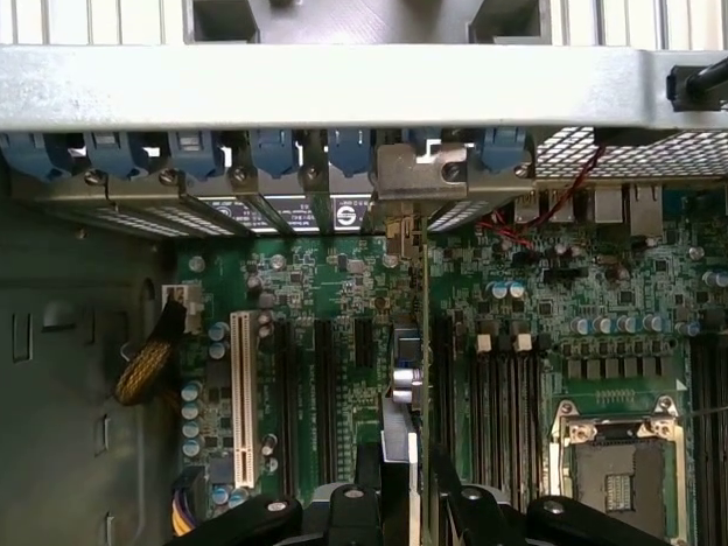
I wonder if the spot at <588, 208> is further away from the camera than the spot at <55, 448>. Yes.
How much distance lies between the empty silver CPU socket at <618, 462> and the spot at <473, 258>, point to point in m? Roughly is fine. About 0.14 metres.
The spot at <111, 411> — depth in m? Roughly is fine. About 0.18 metres.
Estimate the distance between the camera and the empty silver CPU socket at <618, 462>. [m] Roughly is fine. About 0.24 metres.
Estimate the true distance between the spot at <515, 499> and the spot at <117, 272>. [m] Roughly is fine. About 0.22 metres.
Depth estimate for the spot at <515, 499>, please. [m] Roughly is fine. About 0.24 metres.
